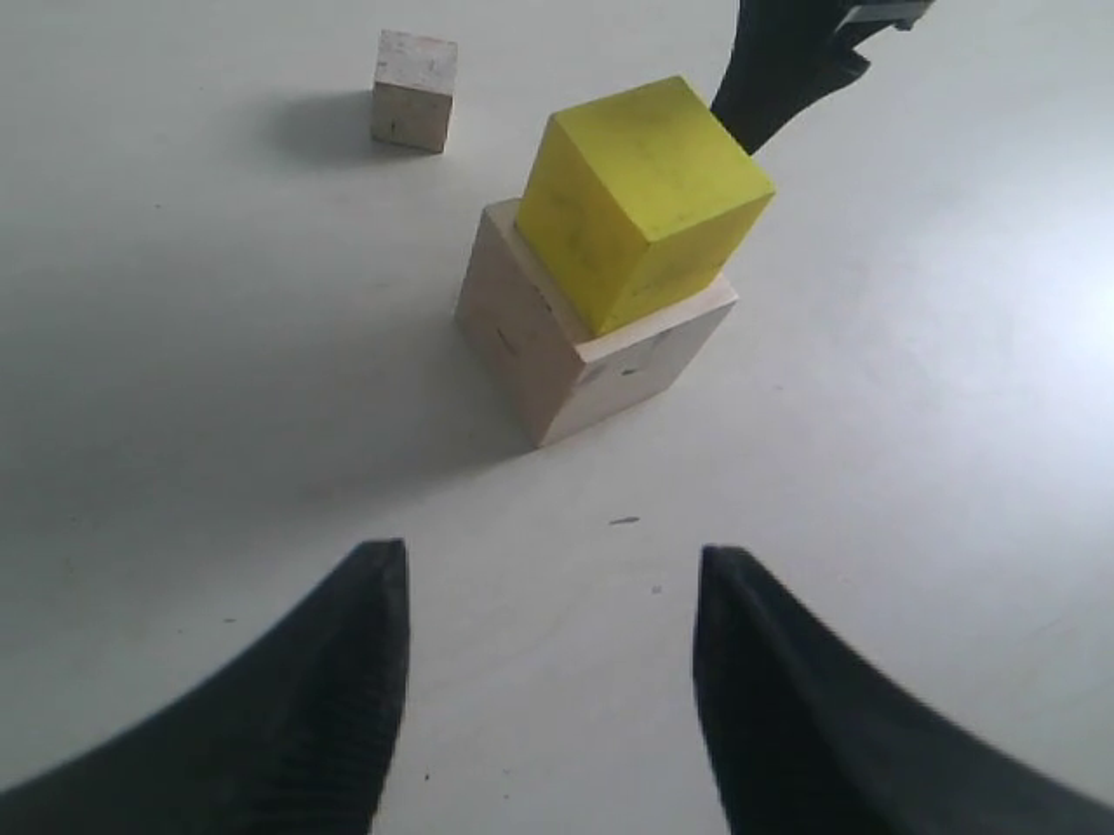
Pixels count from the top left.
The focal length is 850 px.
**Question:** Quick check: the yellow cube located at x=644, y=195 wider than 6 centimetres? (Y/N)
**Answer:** Y.

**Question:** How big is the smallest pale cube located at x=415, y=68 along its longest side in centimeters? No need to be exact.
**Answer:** 5

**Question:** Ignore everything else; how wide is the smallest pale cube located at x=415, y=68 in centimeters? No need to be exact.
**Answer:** 4

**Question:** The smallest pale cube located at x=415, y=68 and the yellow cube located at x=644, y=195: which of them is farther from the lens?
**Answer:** smallest pale cube

